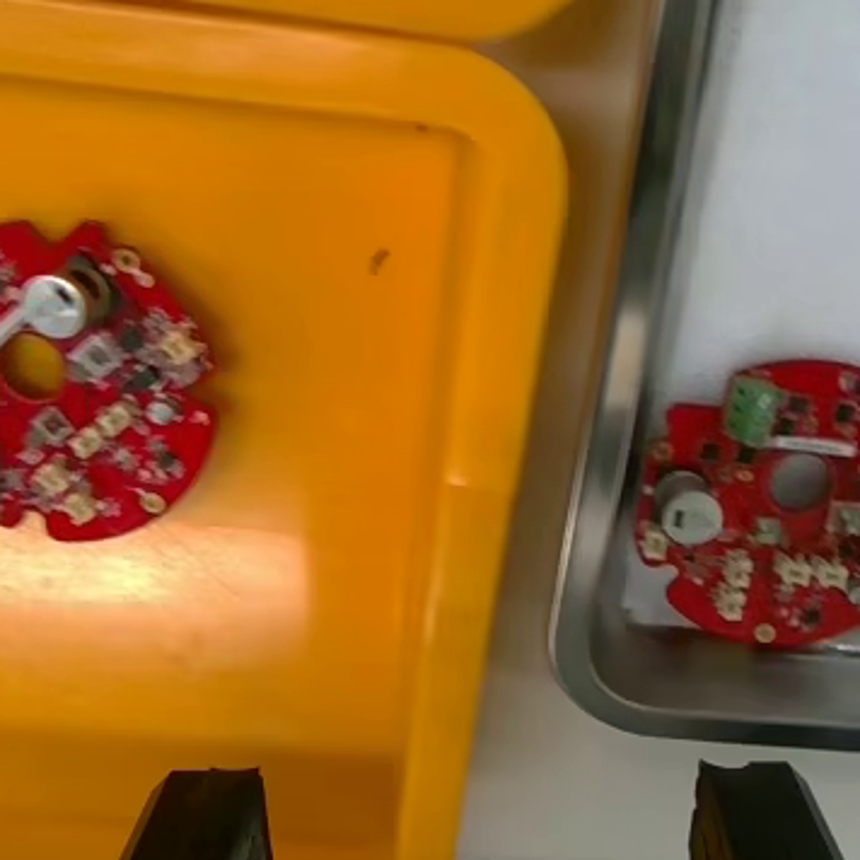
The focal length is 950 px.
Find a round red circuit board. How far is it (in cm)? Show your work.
Location: (121, 428)
Endpoints: (72, 230), (72, 539)
Apparent size = 539 − 230 = 309 px
Actual size ≈ 8.9 cm
Distance = focal length × actual size / apparent size = 950 × 8.9 / 309 = 27.4 cm
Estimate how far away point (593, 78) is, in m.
0.241
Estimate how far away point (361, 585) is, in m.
0.299
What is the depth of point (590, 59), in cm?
23.9
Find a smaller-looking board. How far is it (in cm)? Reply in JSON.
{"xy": [798, 503], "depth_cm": 27.8}
